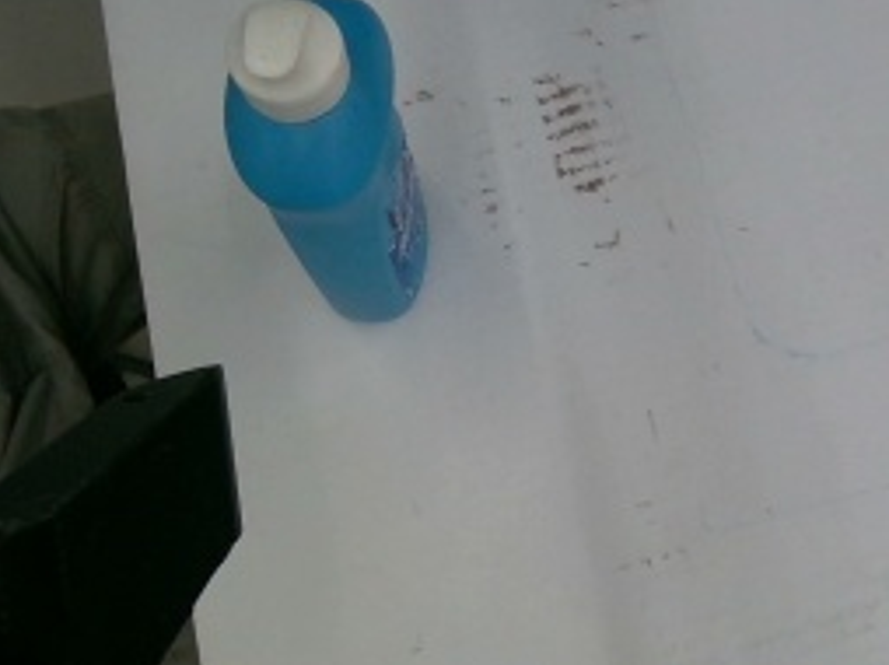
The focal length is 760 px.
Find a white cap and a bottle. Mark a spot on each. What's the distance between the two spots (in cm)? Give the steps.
White cap: at (288, 64), depth: about 20.3 cm
Bottle: at (316, 138), depth: about 22.8 cm
Difference in the image plane: about 1.3 cm
Depth difference = 22.8 - 20.3 = 2.5 cm
Straight-line distance = sqrt(difference in the image plane^2 + depth difference^2) = sqrt(1.3^2 + 2.5^2) = 2.8 cm
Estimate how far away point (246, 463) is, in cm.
37.7
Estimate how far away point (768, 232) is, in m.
0.41
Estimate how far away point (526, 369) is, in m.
0.39
